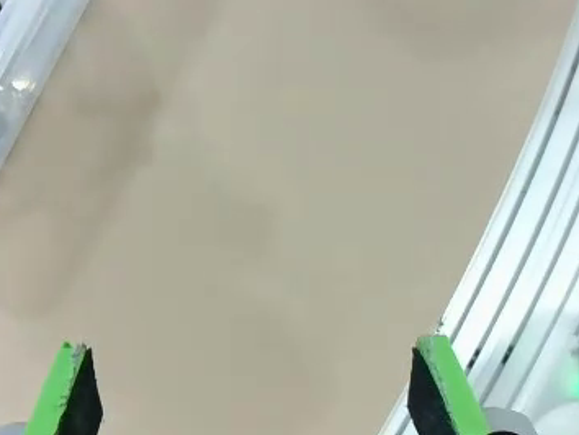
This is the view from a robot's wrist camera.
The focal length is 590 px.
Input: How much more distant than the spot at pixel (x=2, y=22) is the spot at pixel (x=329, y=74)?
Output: About 4 inches
